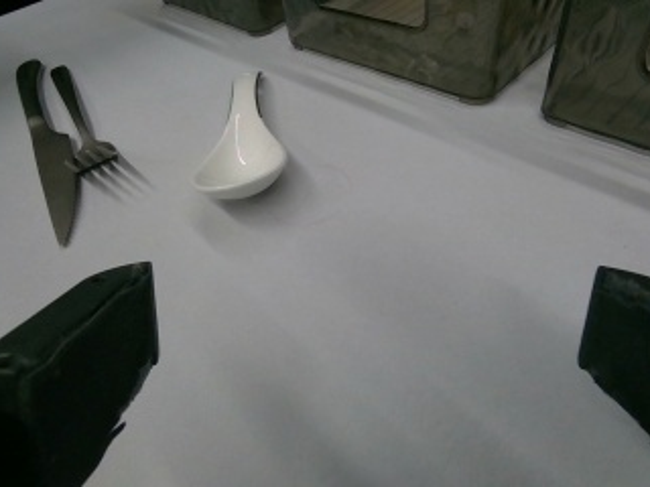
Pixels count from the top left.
Estimate how far from the lens the point at x=289, y=315 is.
~15.6 centimetres
I want to know how far the white spoon at x=240, y=143 is from the camera.
~21.4 centimetres
Given 20 centimetres, is the point at x=533, y=301 nearer the camera than that?
yes
depth from camera for the point at x=518, y=199
~17.1 centimetres
how far is the white spoon at x=240, y=143 from the point at x=435, y=364 in real life
~13.8 centimetres
In this picture, how far from the camera is the point at x=545, y=325?
~13.7 centimetres
What is the distance between the camera and the point at x=366, y=345?
~14.3 centimetres
